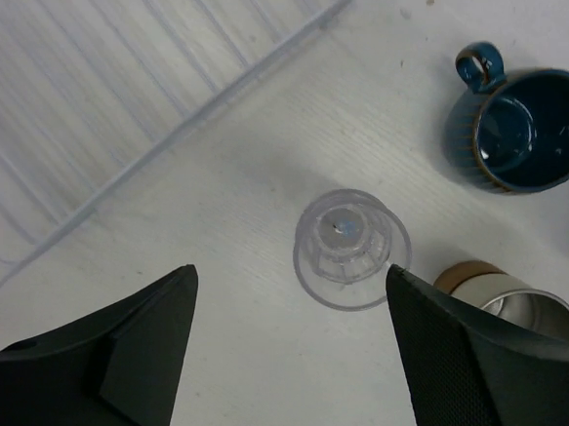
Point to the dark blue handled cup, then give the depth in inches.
(529, 126), 11.2in
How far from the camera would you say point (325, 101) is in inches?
11.6in
